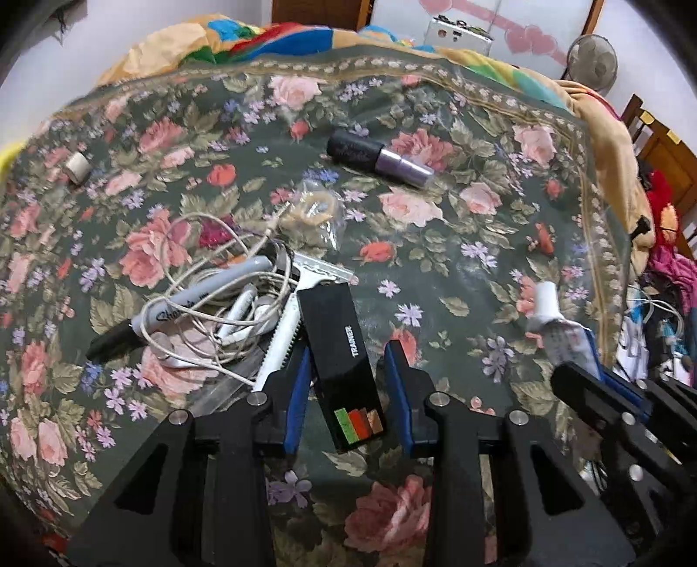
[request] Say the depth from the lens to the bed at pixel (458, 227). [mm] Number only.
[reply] 178
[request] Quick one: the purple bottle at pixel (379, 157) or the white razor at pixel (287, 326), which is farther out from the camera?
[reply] purple bottle
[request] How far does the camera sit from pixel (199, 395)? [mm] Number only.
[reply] 105
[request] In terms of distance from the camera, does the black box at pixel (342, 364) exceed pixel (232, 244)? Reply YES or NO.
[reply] NO
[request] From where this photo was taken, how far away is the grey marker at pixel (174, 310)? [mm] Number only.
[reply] 111
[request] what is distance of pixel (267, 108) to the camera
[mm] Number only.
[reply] 210
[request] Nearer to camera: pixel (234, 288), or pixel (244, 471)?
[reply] pixel (244, 471)
